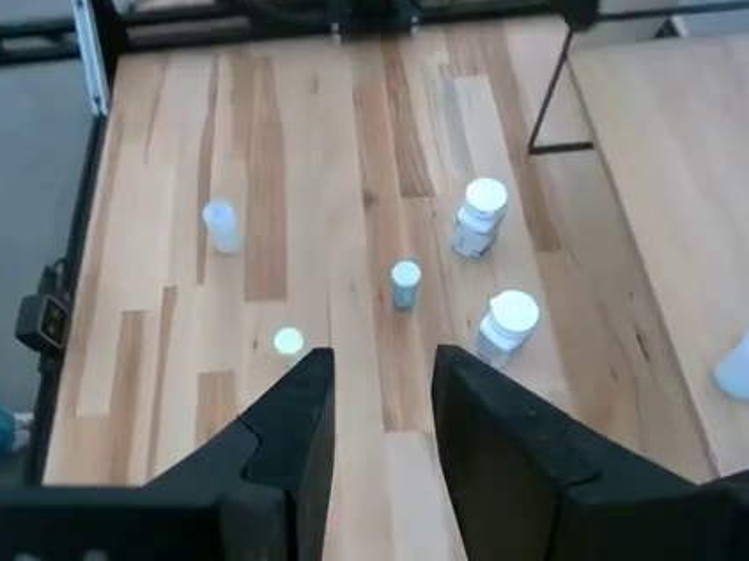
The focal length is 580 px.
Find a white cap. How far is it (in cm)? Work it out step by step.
Location: (514, 308)
Endpoints: (491, 312), (539, 312)
Apparent size = 539 - 491 = 48 px
Real size ≈ 4.0 cm
Distance = focal length × real size / apparent size = 580 × 4.0 / 48 = 48.3 cm
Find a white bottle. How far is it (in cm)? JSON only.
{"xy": [487, 197], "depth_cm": 54.9}
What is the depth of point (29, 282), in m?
1.689
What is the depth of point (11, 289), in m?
1.680
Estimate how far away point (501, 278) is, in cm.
60.0
